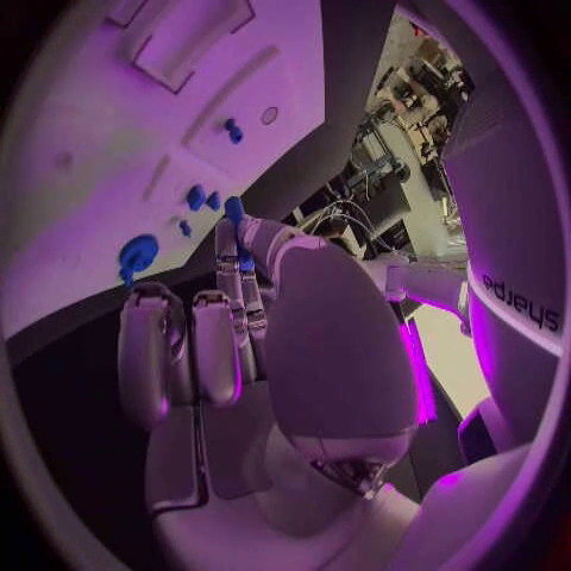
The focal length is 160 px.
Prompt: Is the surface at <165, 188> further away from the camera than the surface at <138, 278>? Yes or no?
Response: no

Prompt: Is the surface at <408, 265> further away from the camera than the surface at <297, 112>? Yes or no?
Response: yes

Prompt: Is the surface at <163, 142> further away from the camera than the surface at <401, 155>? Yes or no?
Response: no

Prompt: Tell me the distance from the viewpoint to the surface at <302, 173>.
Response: ~0.371 metres

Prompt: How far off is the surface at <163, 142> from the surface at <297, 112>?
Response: ~0.169 metres

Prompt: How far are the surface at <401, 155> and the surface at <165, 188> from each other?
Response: ~3.333 metres

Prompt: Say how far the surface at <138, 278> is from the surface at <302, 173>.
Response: ~0.413 metres

